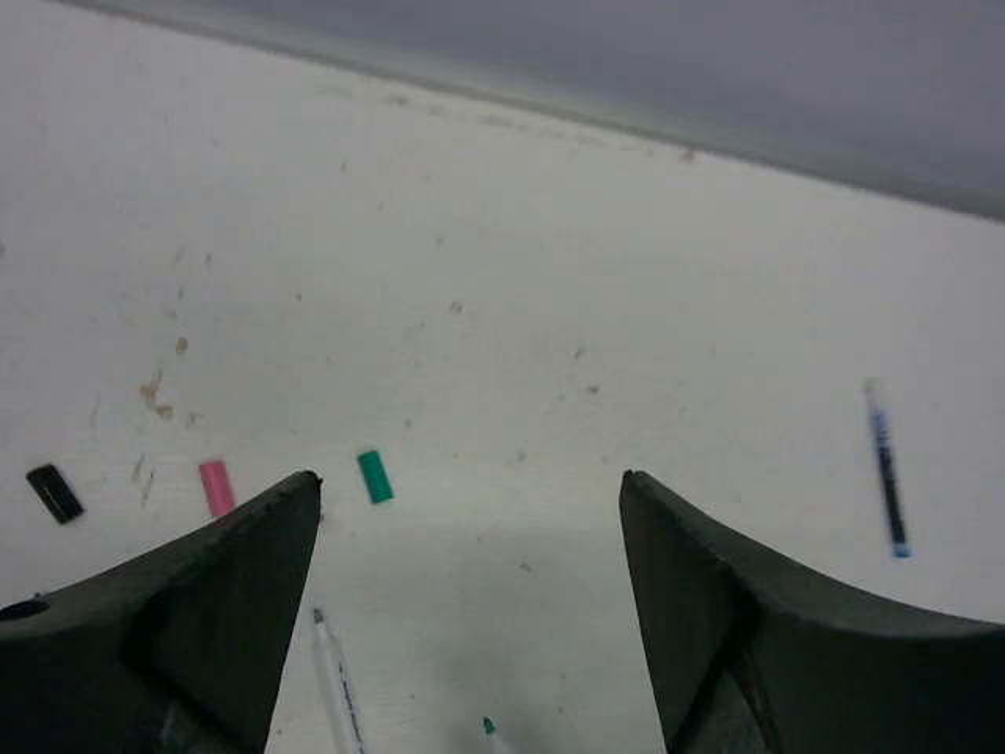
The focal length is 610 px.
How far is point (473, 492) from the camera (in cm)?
37.9
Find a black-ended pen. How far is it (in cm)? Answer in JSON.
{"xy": [873, 388], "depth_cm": 50.2}
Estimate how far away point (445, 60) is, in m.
0.443
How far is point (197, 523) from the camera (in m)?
0.328
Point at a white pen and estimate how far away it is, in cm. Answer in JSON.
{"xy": [339, 699], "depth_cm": 33.1}
